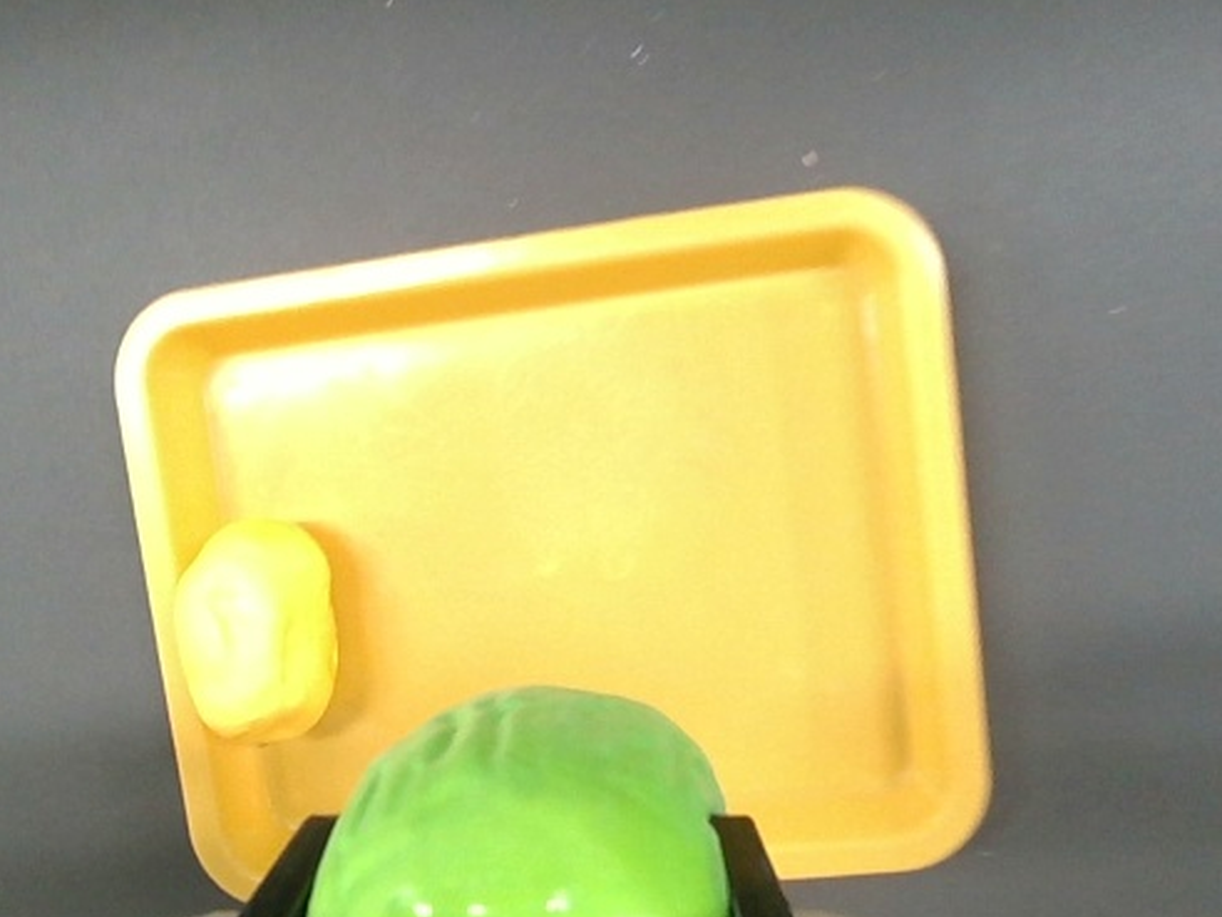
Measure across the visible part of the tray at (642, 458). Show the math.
True size ≈ 32.6 cm
Edge pixels: (150, 601), (966, 520)
Size in the image = sqrt((966 - 150)^2 + (601 - 520)^2) = 820 px
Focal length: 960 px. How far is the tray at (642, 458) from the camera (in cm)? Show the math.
Distance = focal length * true size / size in the image = 960 * 32.6 / 820 = 38.2 cm
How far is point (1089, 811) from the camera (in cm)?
39.6
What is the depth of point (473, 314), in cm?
39.6
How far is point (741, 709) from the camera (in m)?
0.403
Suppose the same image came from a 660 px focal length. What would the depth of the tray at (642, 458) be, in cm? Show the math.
Distance = focal length * true size / size in the image = 660 * 32.6 / 820 = 26.2 cm
